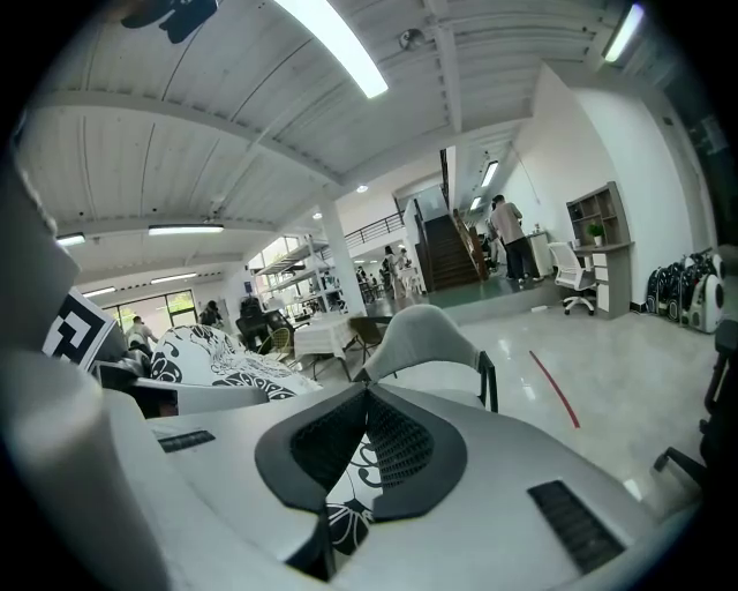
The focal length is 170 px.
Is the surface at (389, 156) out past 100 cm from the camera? yes
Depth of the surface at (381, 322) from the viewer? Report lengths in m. 1.559
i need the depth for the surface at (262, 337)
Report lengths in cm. 248.7
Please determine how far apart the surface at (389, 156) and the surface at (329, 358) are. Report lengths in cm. 312.7
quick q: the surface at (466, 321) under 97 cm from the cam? no
